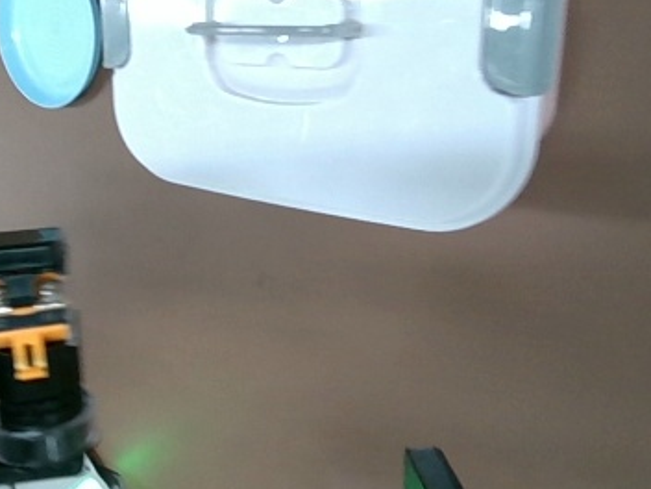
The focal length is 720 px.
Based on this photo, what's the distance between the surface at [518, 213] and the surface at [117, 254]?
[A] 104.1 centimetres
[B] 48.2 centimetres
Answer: [B] 48.2 centimetres
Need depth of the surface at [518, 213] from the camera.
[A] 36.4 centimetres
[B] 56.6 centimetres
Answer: [B] 56.6 centimetres
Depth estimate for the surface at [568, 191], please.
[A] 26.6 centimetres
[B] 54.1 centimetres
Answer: [B] 54.1 centimetres
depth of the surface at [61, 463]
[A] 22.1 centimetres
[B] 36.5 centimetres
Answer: [A] 22.1 centimetres
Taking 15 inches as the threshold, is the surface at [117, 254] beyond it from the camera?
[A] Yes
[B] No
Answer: [A] Yes
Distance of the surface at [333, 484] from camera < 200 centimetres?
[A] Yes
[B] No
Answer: [A] Yes
